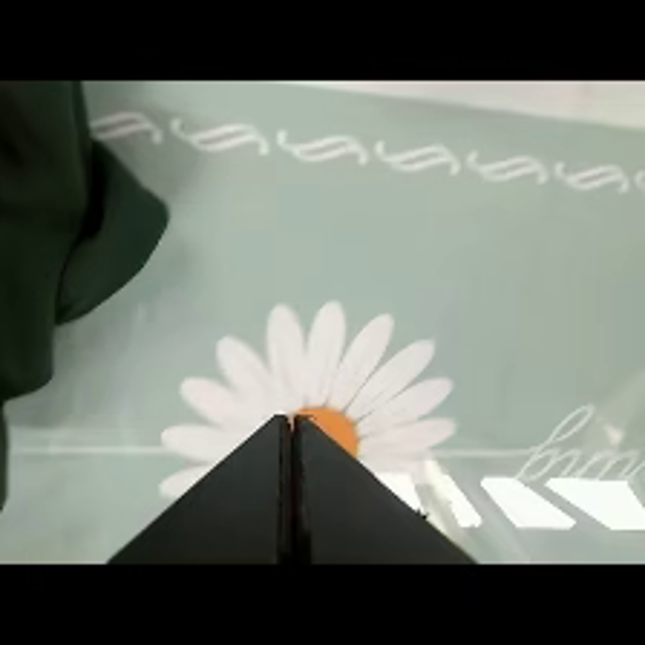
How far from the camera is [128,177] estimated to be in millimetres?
222

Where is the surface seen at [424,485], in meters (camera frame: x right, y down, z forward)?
(0.052, 0.064, 0.291)

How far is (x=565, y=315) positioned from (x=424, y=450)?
7.9cm

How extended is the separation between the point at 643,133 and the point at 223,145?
0.508 ft

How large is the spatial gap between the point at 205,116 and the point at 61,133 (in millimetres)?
45

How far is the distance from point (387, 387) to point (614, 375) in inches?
3.99

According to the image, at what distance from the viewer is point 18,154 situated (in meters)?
0.208

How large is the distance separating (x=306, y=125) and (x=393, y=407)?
0.373 feet

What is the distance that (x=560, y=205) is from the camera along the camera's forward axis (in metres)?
0.259

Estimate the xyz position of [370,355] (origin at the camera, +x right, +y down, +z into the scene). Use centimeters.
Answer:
(2.6, 0.8, 26.4)

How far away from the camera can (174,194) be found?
229 millimetres

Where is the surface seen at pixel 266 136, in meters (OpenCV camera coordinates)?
(-0.011, -0.065, 0.229)

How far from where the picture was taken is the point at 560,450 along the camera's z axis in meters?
0.300

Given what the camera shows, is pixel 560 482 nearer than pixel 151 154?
No

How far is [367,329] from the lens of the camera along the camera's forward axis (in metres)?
0.261

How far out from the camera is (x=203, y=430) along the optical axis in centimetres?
26.1

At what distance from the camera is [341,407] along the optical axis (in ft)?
0.886

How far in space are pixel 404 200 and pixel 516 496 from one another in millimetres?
145

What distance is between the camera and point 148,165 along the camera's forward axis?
22.4 centimetres
